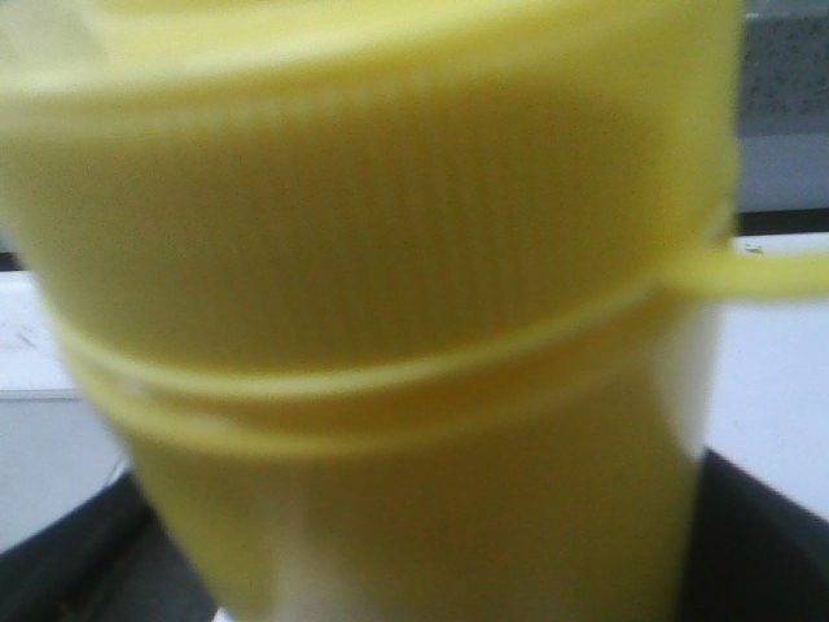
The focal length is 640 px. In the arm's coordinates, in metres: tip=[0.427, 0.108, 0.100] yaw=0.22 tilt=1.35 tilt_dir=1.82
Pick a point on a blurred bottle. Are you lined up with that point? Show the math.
Blurred bottle: pixel (389, 259)
Going straight down, the gripper lands at: (427, 471)
Offset right in the picture ≈ -0.011 m
Offset up in the picture ≈ 0.090 m
Picture right, in the arm's axes = (cos(yaw), sin(yaw)) = (cos(0.22), sin(0.22)) = (0.976, 0.218)
Picture up, in the arm's axes = (-sin(yaw), cos(yaw)) = (-0.218, 0.976)
Move = offset right · picture right + offset up · picture up = -0.011 · (0.976, 0.218) + 0.090 · (-0.218, 0.976) = (-0.030, 0.085) m
New position = tip + move = (0.427, 0.108) + (-0.030, 0.085) = (0.397, 0.193) m
Distance to move = √((-0.030)² + 0.085²) = 0.090 m
Lined up (within 0.02 m)? 0.090 ≥ 0.02, so no
